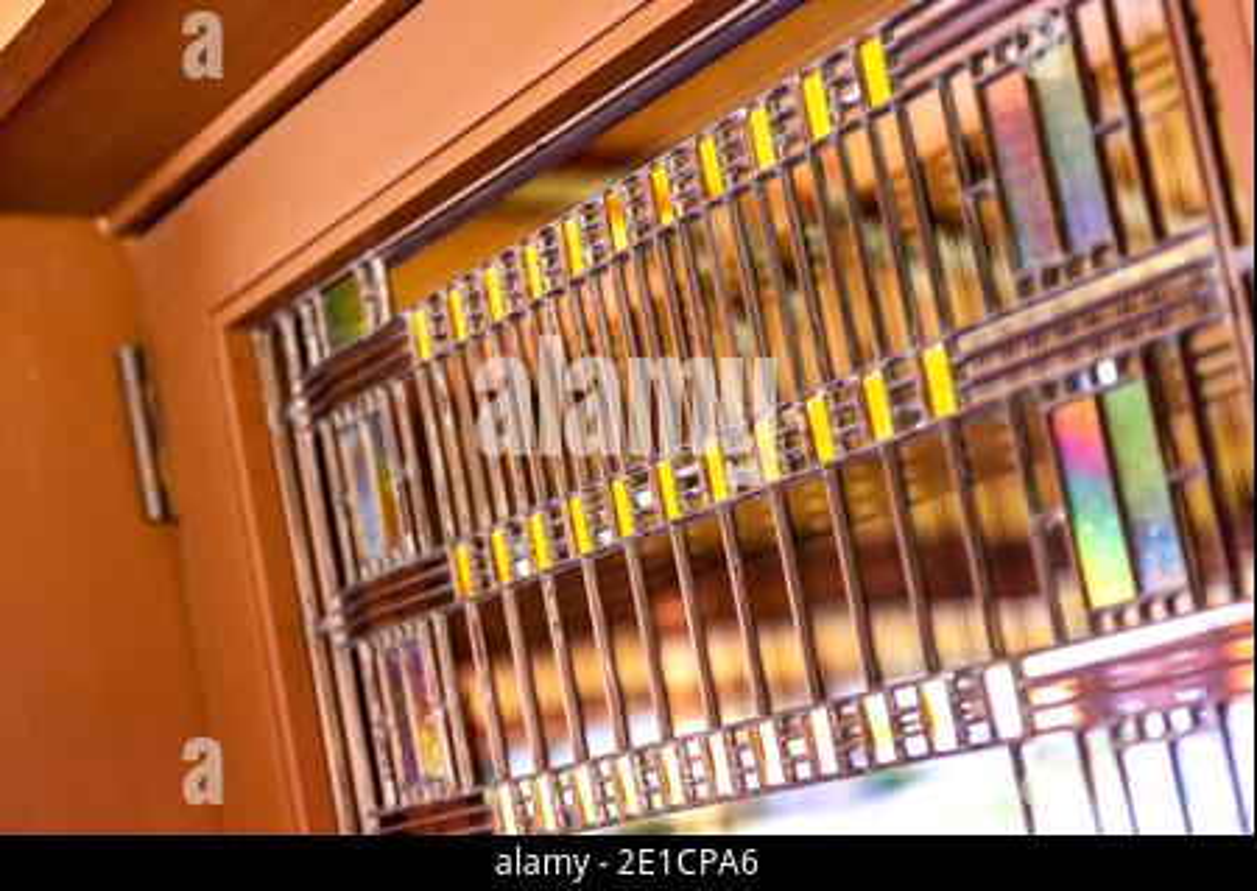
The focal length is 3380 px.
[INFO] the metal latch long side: 0.09 m
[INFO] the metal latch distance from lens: 1.61 m
